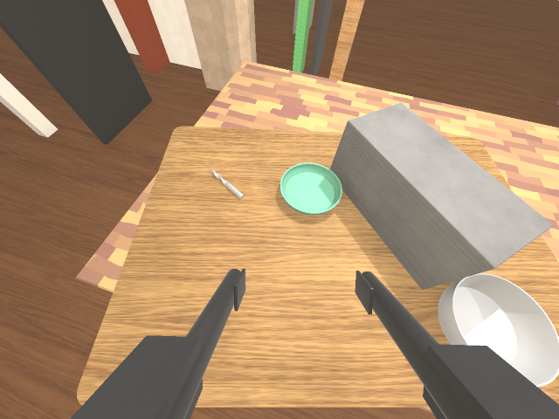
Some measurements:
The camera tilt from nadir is 30°.
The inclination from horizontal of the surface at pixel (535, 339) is 78°.
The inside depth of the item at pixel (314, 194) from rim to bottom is 1.4cm.
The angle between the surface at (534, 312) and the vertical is 3°.
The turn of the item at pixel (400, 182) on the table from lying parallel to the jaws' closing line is 61°.
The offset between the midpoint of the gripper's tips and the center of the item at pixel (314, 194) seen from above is 16.7cm.
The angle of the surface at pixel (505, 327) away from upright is 90°.
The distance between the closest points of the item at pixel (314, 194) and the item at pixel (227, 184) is 5.7cm.
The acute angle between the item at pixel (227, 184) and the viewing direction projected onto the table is 51°.
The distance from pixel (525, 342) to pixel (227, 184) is 41.7cm.
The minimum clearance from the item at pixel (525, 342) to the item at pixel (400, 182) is 0.7cm.
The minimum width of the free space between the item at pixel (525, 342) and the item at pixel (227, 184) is 28.8cm.
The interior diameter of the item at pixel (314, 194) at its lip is 9.1cm.
